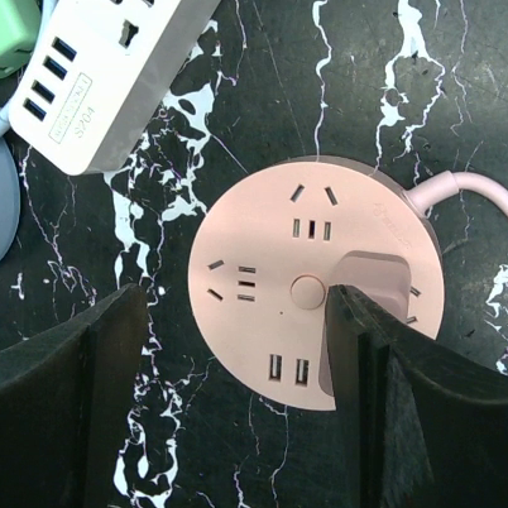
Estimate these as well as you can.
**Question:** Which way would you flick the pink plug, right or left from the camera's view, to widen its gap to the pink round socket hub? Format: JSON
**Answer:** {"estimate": "right"}

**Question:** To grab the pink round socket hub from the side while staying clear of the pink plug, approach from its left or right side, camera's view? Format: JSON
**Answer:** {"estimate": "left"}

